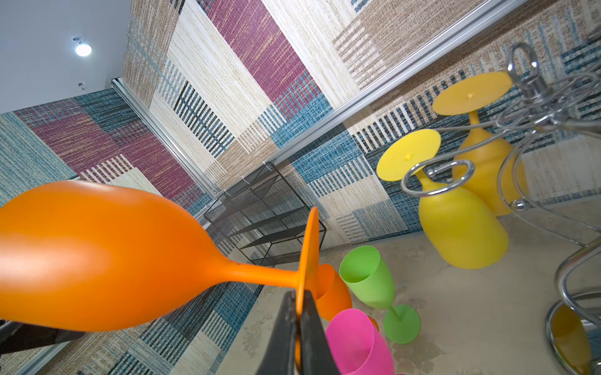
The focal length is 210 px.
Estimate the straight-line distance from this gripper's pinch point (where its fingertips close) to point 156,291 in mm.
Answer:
75

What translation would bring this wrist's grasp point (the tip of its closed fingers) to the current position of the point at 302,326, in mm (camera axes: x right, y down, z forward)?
(1, -5, -22)

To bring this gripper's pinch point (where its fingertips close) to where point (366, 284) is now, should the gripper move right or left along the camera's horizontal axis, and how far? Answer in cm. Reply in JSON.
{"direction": "right", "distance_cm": 11.7}

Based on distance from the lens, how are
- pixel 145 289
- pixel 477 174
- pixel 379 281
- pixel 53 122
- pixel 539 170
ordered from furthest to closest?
pixel 53 122 → pixel 539 170 → pixel 379 281 → pixel 477 174 → pixel 145 289

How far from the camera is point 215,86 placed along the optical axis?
2.042 ft

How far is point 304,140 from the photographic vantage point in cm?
55.7

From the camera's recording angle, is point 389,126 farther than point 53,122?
No

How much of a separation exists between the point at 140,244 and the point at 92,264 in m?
0.02

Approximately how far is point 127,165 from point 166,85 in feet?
0.99

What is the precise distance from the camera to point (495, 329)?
0.34m

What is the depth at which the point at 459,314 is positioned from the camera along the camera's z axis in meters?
0.38

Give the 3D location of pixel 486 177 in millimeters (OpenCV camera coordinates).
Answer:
(242, -10, 269)

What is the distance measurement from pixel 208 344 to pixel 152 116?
826mm

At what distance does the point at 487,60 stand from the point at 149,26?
818 millimetres

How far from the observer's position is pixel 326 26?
1.432 ft

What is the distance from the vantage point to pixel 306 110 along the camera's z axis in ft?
1.83

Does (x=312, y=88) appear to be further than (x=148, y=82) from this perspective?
No

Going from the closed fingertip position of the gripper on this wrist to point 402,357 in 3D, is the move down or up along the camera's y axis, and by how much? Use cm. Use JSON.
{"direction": "down", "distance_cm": 24.6}

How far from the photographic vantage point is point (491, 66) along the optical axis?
37.8 cm

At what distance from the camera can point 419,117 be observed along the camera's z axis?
46.8 cm

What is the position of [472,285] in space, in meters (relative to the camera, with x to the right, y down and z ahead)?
(0.337, 0.180, 0.405)

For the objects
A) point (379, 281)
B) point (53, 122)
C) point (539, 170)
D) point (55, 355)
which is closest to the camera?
point (379, 281)

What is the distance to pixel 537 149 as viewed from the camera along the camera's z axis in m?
0.41

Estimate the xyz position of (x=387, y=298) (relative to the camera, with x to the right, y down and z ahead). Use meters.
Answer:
(0.161, 0.190, 0.378)

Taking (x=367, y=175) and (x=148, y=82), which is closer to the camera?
(x=367, y=175)

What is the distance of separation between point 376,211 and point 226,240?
2.072ft

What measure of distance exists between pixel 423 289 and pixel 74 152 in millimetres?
1038
